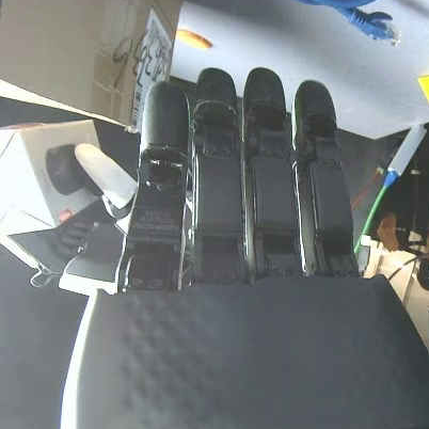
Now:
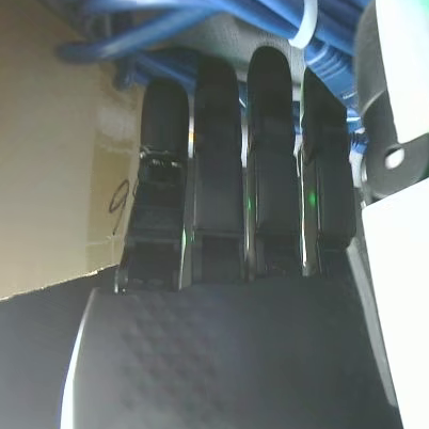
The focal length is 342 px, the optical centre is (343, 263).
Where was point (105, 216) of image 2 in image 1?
[110, 62]
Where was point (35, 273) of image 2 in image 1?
[45, 80]
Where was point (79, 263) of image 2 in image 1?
[83, 96]
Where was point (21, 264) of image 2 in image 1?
[34, 62]
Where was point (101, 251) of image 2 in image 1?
[103, 97]
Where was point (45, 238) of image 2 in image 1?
[57, 50]
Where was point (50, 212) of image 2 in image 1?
[64, 26]
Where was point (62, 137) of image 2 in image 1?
out of view
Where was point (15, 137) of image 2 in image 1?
out of view
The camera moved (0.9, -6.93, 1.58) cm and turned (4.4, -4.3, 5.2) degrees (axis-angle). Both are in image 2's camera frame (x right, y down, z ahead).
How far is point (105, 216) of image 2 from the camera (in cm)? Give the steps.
Same point in image 1: (110, 62)
Lens distortion: too large to triangulate
Depth ≈ 21.4 cm
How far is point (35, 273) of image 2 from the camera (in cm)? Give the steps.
Same point in image 1: (45, 80)
Lens distortion: too large to triangulate
Depth ≈ 15.9 cm
